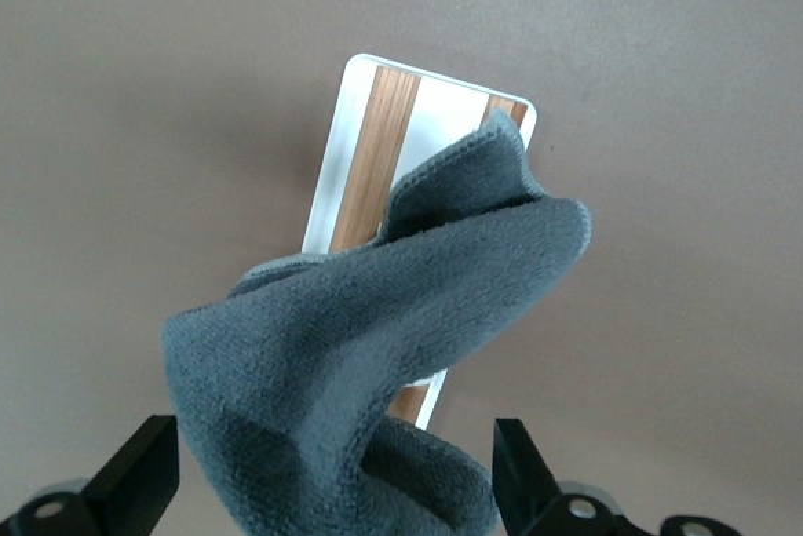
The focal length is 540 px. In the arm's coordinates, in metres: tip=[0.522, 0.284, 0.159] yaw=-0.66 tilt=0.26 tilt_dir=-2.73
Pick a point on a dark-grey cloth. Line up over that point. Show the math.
Dark-grey cloth: at (287, 371)
Going straight down, the gripper lands at: (338, 428)
Offset right in the image ≈ -0.014 m
Offset up in the image ≈ 0.022 m
Image right, in the arm's axes = (cos(yaw), sin(yaw)) = (cos(-0.66), sin(-0.66)) = (0.790, -0.613)
Image up, in the arm's axes = (-sin(yaw), cos(yaw)) = (0.613, 0.790)
Move = offset right × image right + offset up × image up = -0.014 × (0.790, -0.613) + 0.022 × (0.613, 0.790) = (0.002, 0.026) m
New position = tip + move = (0.522, 0.284) + (0.002, 0.026) = (0.524, 0.310) m
Distance to move = √(0.002² + 0.026²) = 0.026 m
Lined up before the move (within 0.02 m)? 0.026 ≥ 0.02, so no
